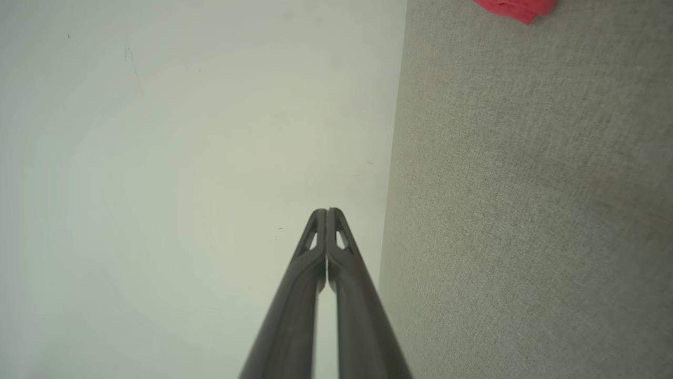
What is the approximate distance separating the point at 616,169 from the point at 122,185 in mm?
842

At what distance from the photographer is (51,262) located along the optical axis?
2.322 ft

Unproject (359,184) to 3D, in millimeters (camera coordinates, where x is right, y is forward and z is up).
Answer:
(64, 658, 9)

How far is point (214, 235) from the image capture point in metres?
0.710

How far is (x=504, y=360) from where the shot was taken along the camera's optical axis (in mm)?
183

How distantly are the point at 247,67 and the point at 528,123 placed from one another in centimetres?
52.0

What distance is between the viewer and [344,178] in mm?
649

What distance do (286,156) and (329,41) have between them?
0.263 metres

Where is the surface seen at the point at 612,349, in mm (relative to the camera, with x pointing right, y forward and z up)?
(133, 113, -77)

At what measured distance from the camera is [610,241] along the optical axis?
0.113 meters

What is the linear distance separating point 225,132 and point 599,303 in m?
0.630

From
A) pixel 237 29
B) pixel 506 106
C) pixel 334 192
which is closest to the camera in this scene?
pixel 506 106

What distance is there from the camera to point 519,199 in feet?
0.537

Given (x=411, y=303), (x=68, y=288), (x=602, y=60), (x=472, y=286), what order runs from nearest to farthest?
(x=602, y=60) < (x=472, y=286) < (x=411, y=303) < (x=68, y=288)

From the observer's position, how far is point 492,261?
0.628ft

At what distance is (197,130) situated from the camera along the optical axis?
1.904 feet

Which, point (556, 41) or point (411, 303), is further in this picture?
point (411, 303)

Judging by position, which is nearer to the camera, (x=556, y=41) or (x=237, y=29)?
(x=556, y=41)

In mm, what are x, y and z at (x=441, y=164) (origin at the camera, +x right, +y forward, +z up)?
(108, 260, 24)

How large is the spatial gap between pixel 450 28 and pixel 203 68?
485 millimetres

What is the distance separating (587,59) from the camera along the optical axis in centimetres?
11.8

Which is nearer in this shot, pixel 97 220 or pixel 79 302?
pixel 97 220

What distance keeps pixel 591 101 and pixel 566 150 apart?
1.03 inches
